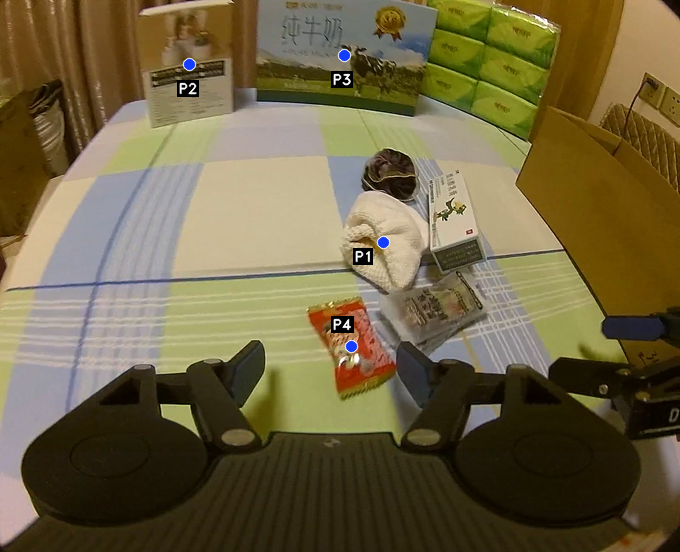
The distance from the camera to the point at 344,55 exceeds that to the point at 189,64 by 6.9 cm.
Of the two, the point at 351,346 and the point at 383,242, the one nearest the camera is the point at 351,346.
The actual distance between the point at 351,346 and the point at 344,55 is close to 43.2 cm.
